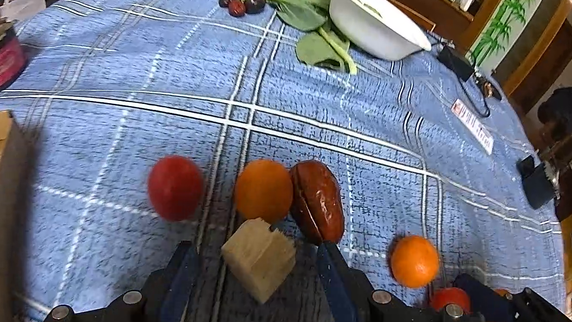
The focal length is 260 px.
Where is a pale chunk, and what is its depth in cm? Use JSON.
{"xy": [259, 255], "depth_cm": 10.6}
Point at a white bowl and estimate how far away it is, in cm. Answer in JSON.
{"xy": [388, 35], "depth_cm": 21.8}
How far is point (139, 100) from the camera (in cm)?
16.8
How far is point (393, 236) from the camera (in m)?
0.153
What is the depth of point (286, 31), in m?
0.256
